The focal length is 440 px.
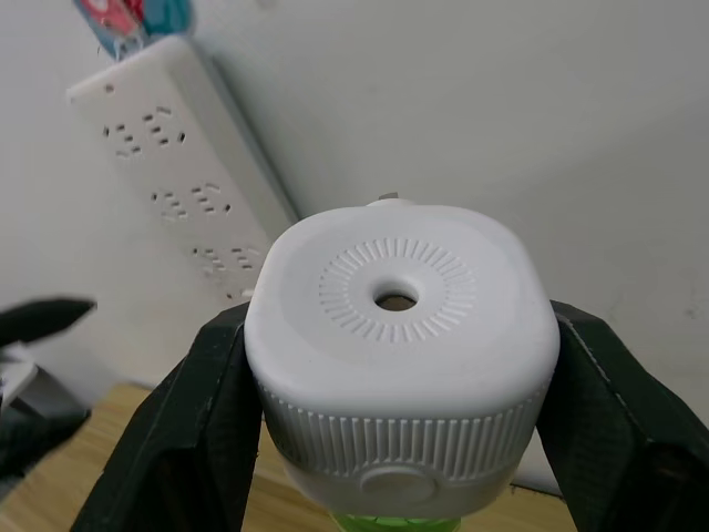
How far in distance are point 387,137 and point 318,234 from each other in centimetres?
15.0

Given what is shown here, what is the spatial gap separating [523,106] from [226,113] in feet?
0.487

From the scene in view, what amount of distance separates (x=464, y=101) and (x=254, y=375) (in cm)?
17.7

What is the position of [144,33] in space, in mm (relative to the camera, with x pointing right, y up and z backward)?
(-115, 126, -237)

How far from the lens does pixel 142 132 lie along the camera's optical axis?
0.792 ft

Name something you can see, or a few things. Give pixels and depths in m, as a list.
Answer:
- heater (398, 334): 0.074 m

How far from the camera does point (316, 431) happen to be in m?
0.069

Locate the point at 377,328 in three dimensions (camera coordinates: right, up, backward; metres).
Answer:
(0.004, -0.011, -0.075)

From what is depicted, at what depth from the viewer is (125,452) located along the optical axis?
0.189 feet

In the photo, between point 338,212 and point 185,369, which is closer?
point 185,369

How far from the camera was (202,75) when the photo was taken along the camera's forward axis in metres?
0.220

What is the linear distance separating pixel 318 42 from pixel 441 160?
8.5 cm

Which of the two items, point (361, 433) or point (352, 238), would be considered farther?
point (352, 238)

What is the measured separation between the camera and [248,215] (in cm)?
25.7

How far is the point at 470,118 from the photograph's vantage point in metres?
0.209

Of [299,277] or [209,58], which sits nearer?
[299,277]

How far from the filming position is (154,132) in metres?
0.239

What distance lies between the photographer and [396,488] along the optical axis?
75 mm
